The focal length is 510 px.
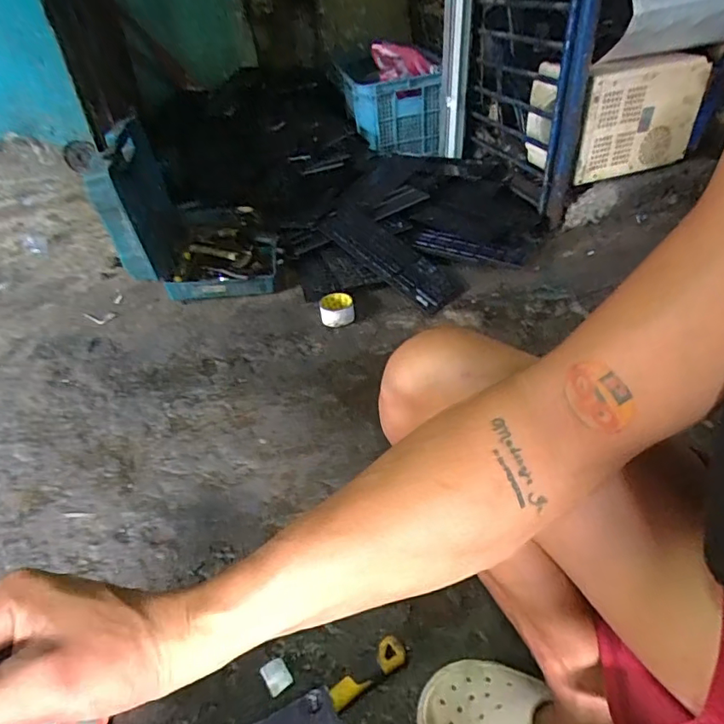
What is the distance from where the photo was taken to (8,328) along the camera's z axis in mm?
1328

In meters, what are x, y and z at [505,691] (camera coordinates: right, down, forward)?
(0.161, 0.370, 0.574)

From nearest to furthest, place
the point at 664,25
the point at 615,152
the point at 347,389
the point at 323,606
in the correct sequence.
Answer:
the point at 323,606 → the point at 347,389 → the point at 664,25 → the point at 615,152

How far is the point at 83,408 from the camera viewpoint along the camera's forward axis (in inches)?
42.92

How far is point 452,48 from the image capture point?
4.954 feet

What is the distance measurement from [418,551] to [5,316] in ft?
4.95

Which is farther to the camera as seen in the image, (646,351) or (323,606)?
(323,606)

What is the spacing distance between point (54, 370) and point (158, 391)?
0.941ft

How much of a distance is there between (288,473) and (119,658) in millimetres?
671

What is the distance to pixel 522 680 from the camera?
0.58 metres

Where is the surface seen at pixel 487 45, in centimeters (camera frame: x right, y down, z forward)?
(37.9, -95.5, 153.9)

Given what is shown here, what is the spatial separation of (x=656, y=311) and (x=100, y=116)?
1458mm

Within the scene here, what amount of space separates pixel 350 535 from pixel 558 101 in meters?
1.32

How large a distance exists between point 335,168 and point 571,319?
0.97 m

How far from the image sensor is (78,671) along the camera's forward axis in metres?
0.22

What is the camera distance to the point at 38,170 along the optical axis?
2.19 metres

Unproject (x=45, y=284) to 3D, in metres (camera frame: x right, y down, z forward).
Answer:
(-0.936, -0.228, 1.509)

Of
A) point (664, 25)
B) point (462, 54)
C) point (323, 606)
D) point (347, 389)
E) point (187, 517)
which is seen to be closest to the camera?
point (323, 606)

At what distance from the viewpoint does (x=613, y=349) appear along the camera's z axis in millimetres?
260

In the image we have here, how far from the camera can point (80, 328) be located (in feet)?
4.24

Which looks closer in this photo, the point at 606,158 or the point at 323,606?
the point at 323,606

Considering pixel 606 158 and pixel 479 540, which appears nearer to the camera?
pixel 479 540

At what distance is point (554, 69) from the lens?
133.6 centimetres
